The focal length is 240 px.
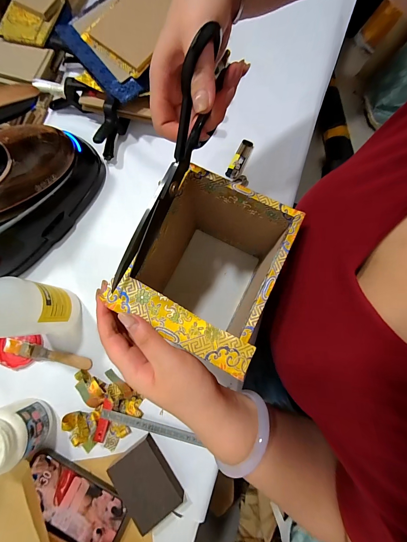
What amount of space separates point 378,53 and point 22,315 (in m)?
1.801

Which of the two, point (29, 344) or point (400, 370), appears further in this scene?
point (29, 344)

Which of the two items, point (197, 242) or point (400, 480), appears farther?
point (197, 242)

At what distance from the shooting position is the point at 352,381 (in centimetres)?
19.4

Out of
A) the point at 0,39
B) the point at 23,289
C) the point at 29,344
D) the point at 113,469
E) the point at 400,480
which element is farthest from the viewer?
the point at 0,39

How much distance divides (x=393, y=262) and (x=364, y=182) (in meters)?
0.078

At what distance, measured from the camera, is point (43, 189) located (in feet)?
1.254

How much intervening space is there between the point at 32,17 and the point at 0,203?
0.425 m

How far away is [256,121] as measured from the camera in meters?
0.562

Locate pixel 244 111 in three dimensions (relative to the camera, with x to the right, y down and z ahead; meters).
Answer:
(0.091, -0.353, 0.540)

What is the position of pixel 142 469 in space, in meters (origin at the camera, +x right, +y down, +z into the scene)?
(-0.088, 0.286, 0.352)

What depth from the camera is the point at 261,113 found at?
1.801 ft

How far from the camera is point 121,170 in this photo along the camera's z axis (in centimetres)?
47.5

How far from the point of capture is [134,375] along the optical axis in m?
0.223

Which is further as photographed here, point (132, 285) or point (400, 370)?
point (132, 285)

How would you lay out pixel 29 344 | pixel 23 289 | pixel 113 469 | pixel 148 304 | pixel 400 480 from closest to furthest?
pixel 400 480 → pixel 148 304 → pixel 23 289 → pixel 113 469 → pixel 29 344

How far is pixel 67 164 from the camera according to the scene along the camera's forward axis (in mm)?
404

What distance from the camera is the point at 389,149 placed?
21.5 cm

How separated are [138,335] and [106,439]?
0.268m

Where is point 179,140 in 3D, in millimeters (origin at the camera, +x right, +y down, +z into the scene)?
(-22, -121, 226)

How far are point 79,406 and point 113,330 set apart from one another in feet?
0.782

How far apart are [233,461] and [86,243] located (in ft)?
1.289

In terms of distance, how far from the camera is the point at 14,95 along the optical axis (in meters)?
0.325
